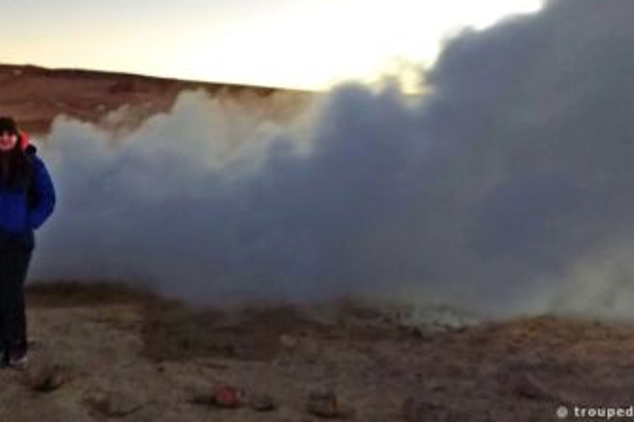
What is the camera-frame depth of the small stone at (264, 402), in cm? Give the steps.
Opposite edges: (248, 402), (277, 402)
Real span across the line of sight ≈ 14.1 cm
Span in the image = 277 - 248 = 29 px
Focal length ≈ 960 px
Depth = focal length × real span / span in the image = 960 × 14.1 / 29 = 466.8 cm
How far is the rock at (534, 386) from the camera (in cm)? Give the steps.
Opposite edges: (514, 384), (557, 396)
Real span across the line of sight ≈ 22.4 cm
Span in the image = √((557 - 514)² + (396 - 384)²) = 45 px
Depth = focal length × real span / span in the image = 960 × 22.4 / 45 = 477.9 cm
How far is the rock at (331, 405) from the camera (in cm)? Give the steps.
Opposite edges: (306, 410), (350, 410)
Real span across the line of sight ≈ 21.0 cm
Span in the image = 350 - 306 = 44 px
Depth = focal length × real span / span in the image = 960 × 21.0 / 44 = 458.2 cm
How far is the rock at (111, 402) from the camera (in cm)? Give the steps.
Opposite edges: (82, 400), (141, 408)
Real span across the line of sight ≈ 28.6 cm
Span in the image = √((141 - 82)² + (408 - 400)²) = 60 px
Depth = focal length × real span / span in the image = 960 × 28.6 / 60 = 457.6 cm
